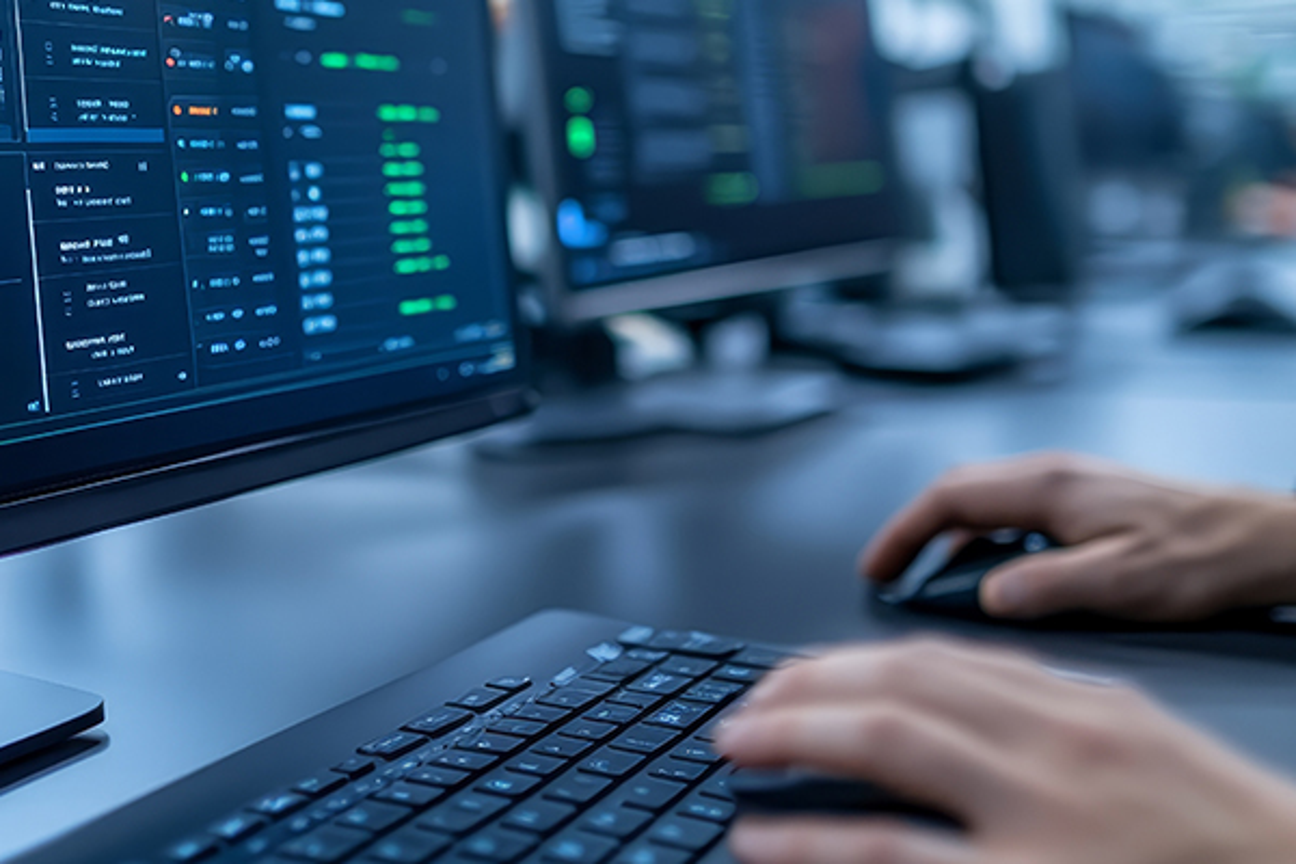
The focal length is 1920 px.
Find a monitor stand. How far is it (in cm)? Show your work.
Pixel: (677, 402)
Opposite edges: (478, 441), (837, 381)
Size in pixels = √((837 - 478)² + (441 - 381)²) = 364 px
Real size ≈ 22.0 cm
Depth = focal length · real size / size in pixels = 1920 · 22.0 / 364 = 116.0 cm
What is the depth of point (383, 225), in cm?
76.7
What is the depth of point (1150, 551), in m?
0.703
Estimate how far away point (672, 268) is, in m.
1.138
